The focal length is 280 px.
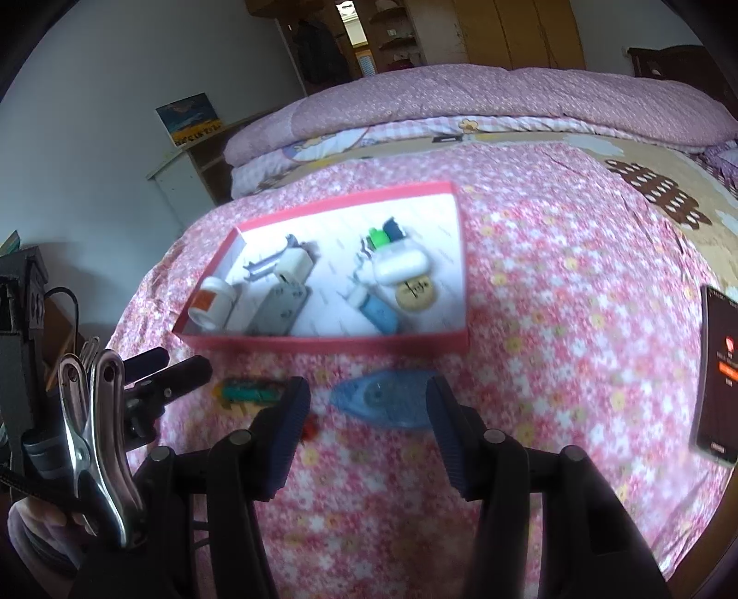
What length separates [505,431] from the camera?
0.465 feet

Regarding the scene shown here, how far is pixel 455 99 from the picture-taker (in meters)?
0.536

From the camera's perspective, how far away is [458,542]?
0.111 metres

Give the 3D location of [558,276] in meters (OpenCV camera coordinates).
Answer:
(0.151, -0.026, 0.189)

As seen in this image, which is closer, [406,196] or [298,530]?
[298,530]

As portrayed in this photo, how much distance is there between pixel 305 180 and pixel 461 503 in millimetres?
508

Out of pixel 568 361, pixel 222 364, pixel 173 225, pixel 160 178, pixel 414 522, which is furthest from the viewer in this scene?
pixel 173 225

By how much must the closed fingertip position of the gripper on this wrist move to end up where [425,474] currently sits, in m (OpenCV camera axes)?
(0.032, 0.059, 0.014)

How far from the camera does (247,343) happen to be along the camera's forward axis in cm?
21.3

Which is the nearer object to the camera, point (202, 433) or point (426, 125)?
point (202, 433)

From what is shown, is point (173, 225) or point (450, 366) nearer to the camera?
point (450, 366)

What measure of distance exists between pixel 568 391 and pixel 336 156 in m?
0.747

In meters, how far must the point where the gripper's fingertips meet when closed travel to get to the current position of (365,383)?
0.049

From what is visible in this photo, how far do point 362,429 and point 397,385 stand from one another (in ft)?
0.123

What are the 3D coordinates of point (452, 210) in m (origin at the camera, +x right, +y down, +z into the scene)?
(0.083, -0.099, 0.262)

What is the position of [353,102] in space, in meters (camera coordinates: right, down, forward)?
(-0.043, -0.552, 0.611)

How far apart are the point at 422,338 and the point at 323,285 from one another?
0.122m

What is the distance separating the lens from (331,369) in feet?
0.664

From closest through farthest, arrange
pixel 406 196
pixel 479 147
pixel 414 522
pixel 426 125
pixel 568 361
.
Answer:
pixel 414 522
pixel 568 361
pixel 406 196
pixel 479 147
pixel 426 125

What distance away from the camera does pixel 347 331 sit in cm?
21.7

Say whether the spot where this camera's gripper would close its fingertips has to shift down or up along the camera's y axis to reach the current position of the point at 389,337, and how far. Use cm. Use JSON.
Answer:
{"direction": "up", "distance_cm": 2.0}

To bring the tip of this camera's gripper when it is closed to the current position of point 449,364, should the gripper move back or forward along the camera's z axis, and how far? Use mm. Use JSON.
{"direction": "forward", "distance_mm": 51}

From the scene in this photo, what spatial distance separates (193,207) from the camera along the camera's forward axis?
4.161 feet

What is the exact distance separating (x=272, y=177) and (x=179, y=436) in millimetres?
774

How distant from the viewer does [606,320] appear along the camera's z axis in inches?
5.92

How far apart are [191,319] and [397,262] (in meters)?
0.231

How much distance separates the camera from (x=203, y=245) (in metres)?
0.472
